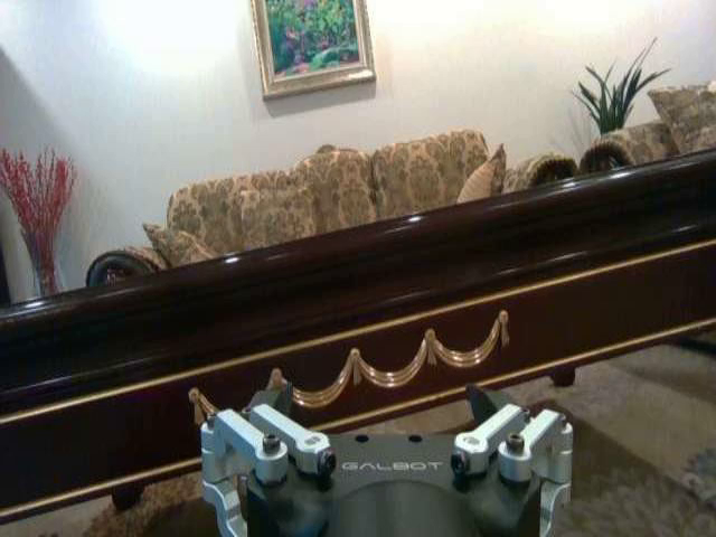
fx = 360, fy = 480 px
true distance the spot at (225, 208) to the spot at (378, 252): 6.2ft
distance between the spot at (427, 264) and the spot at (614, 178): 0.9ft
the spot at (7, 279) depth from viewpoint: 7.7ft
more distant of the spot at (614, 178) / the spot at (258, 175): The spot at (258, 175)
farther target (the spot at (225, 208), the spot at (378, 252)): The spot at (225, 208)
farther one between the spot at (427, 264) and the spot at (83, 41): The spot at (83, 41)
